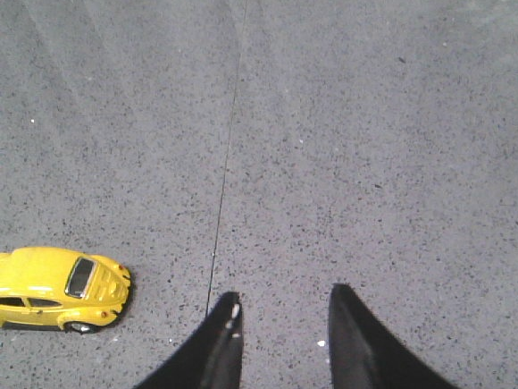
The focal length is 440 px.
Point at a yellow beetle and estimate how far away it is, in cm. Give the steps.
Position in the image: (54, 287)
Edge pixels: (60, 328), (66, 250)
Size in pixels = √((66 - 60)² + (328 - 250)²) = 78 px
Actual size ≈ 4.8 cm
Depth = focal length · actual size / size in pixels = 440 · 4.8 / 78 = 27.1 cm
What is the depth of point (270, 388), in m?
0.25
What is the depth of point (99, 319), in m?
0.27
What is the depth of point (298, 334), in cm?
27.2
